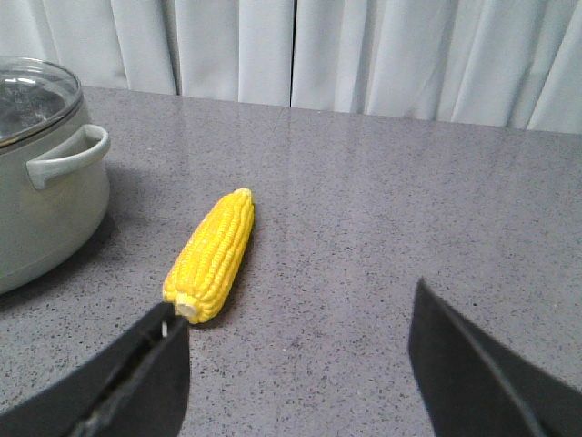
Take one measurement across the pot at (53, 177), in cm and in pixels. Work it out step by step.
True size ≈ 19.7 cm
Opposite edges: (55, 65), (55, 266)
Size in the image = 266 - 65 = 201 px
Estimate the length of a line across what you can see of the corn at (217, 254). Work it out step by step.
True size ≈ 4.8 cm
Opposite edges: (190, 239), (239, 266)
Size in the image = √((239 - 190)² + (266 - 239)²) = 56 px
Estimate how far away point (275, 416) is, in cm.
30.7
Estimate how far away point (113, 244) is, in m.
0.45
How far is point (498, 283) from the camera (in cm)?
42.7
